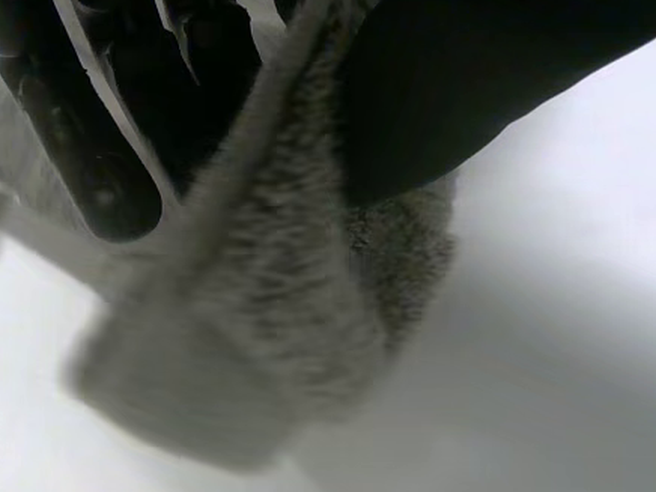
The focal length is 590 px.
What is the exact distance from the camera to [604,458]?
0.231 metres

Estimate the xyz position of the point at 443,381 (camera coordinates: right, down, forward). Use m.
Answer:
(0.047, 0.056, 0.249)

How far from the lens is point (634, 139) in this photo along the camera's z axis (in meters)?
0.256

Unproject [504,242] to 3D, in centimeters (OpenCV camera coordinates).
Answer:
(7.4, -0.1, 25.7)

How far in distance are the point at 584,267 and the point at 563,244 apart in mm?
12

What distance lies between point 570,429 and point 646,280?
66 millimetres

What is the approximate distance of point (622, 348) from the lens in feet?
0.785

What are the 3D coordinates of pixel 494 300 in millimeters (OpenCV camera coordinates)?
(70, 23, 257)

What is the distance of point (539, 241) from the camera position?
0.257 metres

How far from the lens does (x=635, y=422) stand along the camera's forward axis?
0.232m

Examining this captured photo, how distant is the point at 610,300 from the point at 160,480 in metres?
0.213

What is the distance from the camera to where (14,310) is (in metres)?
0.314

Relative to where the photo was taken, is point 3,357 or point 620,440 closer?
point 620,440

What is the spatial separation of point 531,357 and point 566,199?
0.225 feet

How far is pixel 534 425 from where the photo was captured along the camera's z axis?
0.783 ft

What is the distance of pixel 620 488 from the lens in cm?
22.8

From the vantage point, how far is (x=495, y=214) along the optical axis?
10.41 inches

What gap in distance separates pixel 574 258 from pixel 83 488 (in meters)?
0.250
